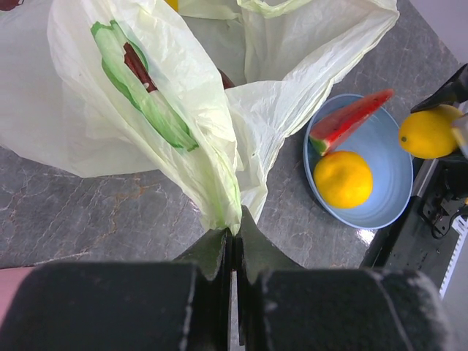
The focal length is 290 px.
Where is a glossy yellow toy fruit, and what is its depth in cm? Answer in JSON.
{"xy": [341, 173], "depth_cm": 35.3}
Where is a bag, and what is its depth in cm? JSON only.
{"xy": [300, 69], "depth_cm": 19.5}
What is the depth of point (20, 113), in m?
0.272
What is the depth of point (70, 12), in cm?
11.9
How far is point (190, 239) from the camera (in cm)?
32.7
